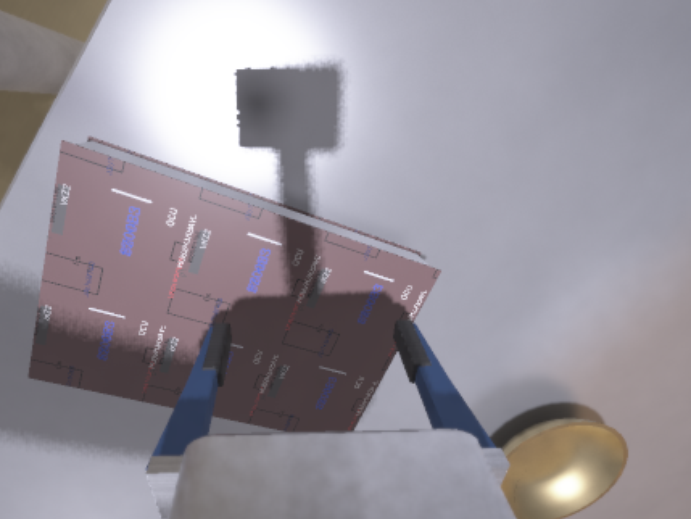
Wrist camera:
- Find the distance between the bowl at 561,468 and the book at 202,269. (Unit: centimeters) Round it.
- 31 centimeters
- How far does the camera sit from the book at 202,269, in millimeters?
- 164 millimeters
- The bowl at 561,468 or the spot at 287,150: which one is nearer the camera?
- the spot at 287,150
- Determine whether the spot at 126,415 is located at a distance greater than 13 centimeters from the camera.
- yes
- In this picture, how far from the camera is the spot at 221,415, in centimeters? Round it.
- 19 centimeters
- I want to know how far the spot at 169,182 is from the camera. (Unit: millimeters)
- 147 millimeters
